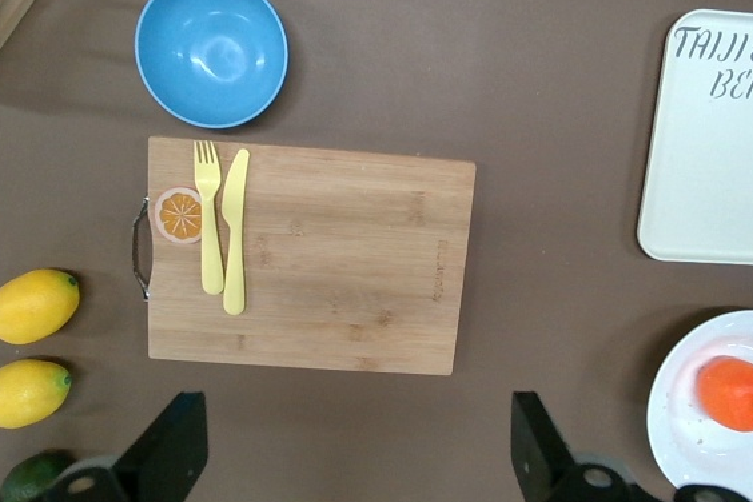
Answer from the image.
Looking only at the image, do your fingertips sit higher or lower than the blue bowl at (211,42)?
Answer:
lower
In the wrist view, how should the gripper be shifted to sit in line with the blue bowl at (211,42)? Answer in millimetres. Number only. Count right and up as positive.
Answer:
[-165, +191]
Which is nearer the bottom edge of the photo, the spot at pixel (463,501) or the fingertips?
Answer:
the spot at pixel (463,501)
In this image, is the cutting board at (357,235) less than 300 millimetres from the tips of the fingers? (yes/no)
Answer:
no
